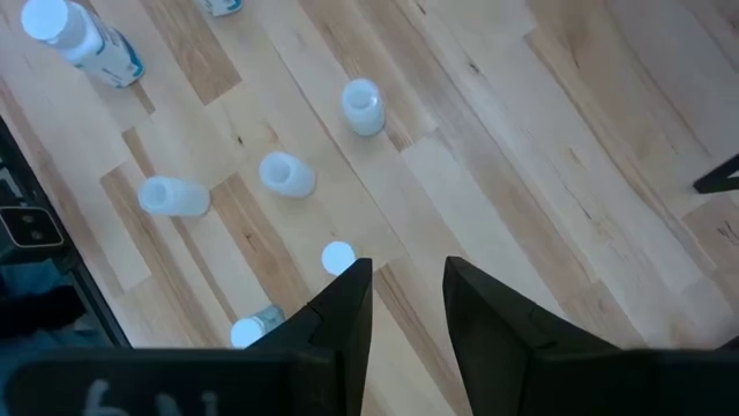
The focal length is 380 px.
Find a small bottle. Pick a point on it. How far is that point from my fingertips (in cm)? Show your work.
Where the fingertips would meet: pixel (409, 277), depth ~ 10.9 cm
Small bottle: pixel (170, 195), depth ~ 30.6 cm
Forward = object depth - fingertip depth = 30.6 - 10.9 = 19.7 cm
Right of the fingertips ~ -17.7 cm
Down from the fingertips ~ -3.3 cm
Total distance = sqrt(forward**2 + right**2 + down**2) = sqrt(19.7**2 + (-17.7)**2 + (-3.3)**2) = 26.7 cm
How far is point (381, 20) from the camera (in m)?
0.360
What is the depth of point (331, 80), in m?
0.361
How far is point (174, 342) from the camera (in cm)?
36.1
